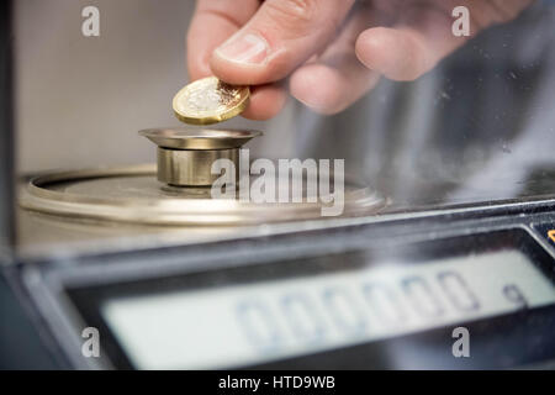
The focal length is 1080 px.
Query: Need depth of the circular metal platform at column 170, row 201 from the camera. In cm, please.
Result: 27.6 centimeters
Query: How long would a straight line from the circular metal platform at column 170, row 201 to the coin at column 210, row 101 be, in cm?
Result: 6.6 centimeters
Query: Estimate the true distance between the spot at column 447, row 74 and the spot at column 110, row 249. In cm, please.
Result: 20.4 centimeters
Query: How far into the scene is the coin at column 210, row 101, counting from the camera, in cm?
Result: 33.4 centimeters
